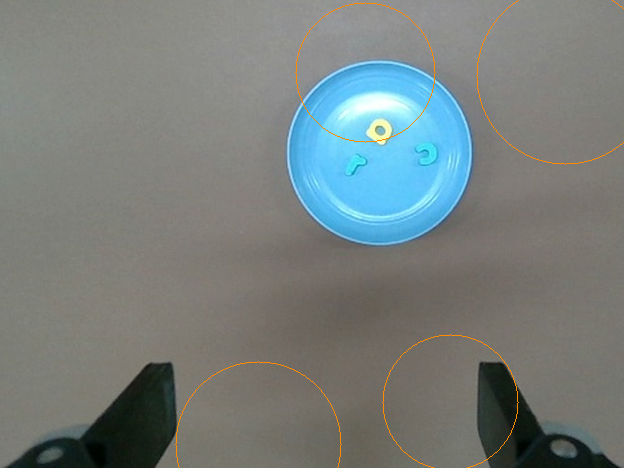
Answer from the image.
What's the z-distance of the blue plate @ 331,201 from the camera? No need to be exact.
572 mm
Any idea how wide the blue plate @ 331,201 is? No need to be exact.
198 mm
